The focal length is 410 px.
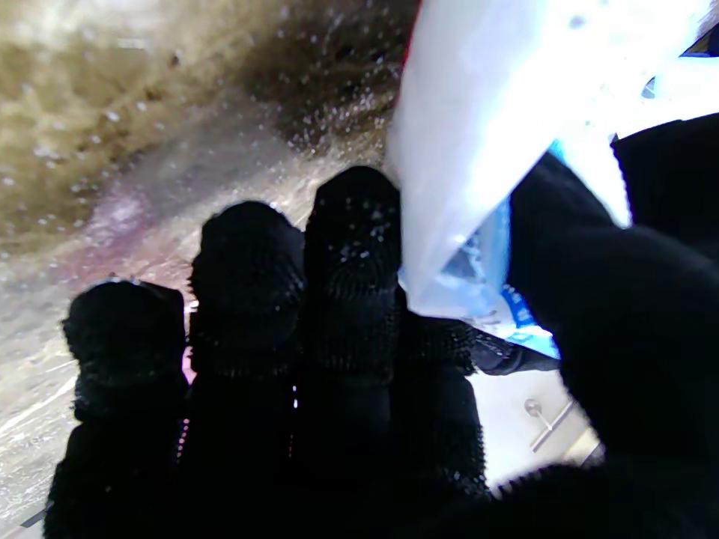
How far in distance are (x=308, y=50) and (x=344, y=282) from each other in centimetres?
4.4

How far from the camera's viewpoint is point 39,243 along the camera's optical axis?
7.1cm

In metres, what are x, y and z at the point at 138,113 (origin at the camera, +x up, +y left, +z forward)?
(0.025, 0.035, 0.062)

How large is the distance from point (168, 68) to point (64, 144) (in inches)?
0.76

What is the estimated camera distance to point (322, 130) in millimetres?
105

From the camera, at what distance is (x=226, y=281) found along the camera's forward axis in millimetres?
67

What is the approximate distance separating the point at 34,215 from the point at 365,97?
0.077 metres

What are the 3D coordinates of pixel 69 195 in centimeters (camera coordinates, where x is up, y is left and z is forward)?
(1.3, 4.9, 6.6)

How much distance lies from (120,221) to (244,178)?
0.100 feet

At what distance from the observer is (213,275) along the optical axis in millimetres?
68

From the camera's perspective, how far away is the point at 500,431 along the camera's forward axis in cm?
69.9

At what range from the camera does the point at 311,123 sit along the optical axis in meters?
0.098

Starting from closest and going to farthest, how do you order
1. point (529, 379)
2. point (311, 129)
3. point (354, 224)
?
point (354, 224), point (311, 129), point (529, 379)

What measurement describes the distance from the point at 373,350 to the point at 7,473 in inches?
8.69

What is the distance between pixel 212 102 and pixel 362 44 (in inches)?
1.39

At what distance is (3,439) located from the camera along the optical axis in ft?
0.470

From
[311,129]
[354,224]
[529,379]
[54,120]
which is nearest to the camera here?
[54,120]

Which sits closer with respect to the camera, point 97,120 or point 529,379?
point 97,120

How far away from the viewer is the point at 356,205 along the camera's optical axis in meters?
0.077

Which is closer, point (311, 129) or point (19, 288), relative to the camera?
point (19, 288)

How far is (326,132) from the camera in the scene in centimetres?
10.8

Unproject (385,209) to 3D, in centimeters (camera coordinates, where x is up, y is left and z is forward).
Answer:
(1.1, -0.5, 7.8)

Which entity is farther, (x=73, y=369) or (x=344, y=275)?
(x=73, y=369)
